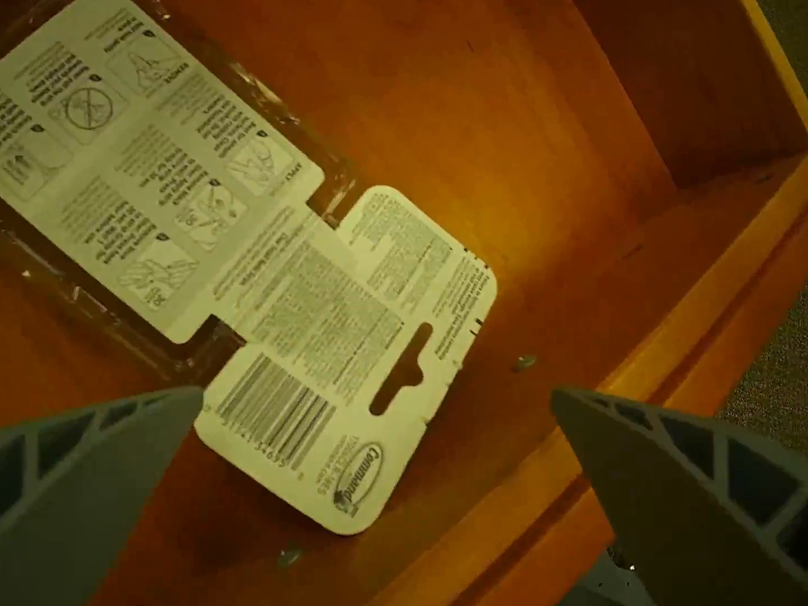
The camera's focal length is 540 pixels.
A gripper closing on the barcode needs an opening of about 0.03 meters.
